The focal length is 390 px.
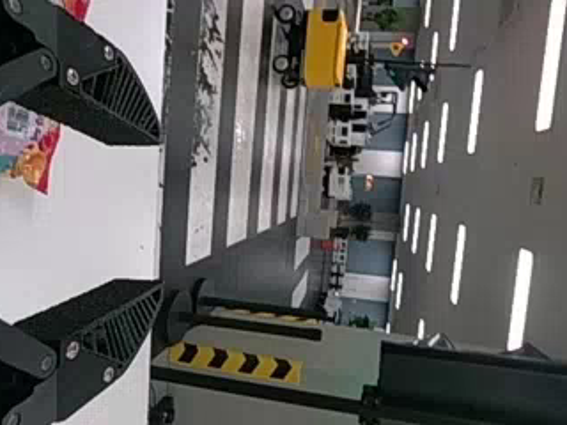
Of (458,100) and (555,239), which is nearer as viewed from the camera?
(555,239)

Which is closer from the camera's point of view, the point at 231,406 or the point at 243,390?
the point at 243,390

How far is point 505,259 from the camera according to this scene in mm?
4176

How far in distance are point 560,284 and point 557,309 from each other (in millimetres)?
202

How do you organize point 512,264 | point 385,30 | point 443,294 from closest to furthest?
1. point 512,264
2. point 443,294
3. point 385,30

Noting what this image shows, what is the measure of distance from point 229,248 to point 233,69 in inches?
55.58

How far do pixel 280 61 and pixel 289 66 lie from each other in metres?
0.21

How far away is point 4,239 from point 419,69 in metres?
6.36

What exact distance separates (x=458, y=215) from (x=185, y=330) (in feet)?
17.36

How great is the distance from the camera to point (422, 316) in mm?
8199

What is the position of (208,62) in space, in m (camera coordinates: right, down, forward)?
(-0.480, -0.959, 2.459)

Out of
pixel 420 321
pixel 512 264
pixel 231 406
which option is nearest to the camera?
pixel 231 406

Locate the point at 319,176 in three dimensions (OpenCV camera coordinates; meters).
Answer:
(0.744, -0.744, 7.865)

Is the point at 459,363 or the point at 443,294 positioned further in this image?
the point at 443,294

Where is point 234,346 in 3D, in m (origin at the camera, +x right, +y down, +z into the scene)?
(-0.297, 0.817, 2.356)

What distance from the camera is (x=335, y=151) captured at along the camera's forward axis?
9904 millimetres

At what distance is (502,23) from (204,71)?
14.813ft

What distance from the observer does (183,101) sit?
7.131 ft

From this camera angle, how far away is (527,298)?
356.6cm

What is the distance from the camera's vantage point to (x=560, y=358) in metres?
2.92

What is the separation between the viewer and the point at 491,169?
4.89 metres

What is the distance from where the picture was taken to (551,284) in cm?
314.1

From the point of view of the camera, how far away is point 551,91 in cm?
345.4
